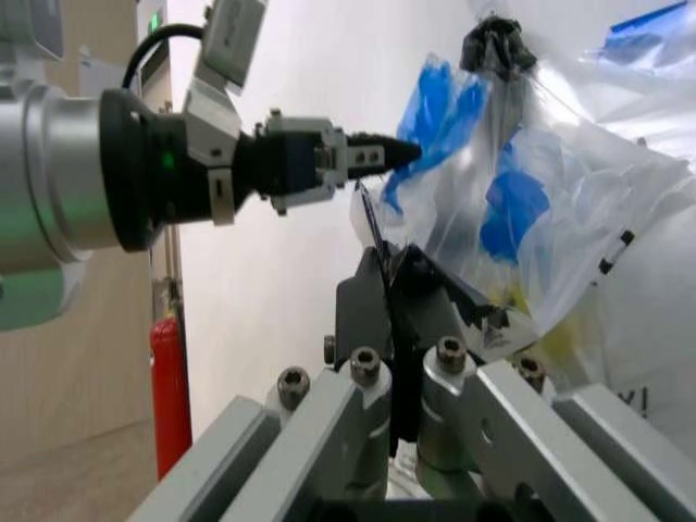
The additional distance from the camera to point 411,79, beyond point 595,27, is 13 cm.
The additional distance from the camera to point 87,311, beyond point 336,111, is 114 cm.
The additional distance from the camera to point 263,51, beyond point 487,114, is 30 cm.
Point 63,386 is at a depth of 162 cm.
